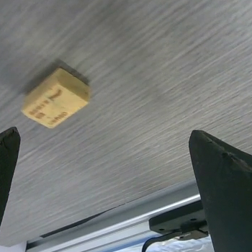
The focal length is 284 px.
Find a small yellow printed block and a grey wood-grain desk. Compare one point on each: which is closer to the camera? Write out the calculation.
Small yellow printed block: pixel (56, 97), depth ≈ 14.5 cm
Grey wood-grain desk: pixel (206, 8), depth ≈ 12.5 cm
Comparison: 12.5 < 14.5
Closer to the camera: grey wood-grain desk
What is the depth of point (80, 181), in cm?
24.1
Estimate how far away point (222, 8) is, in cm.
12.5
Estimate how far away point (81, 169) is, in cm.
22.6
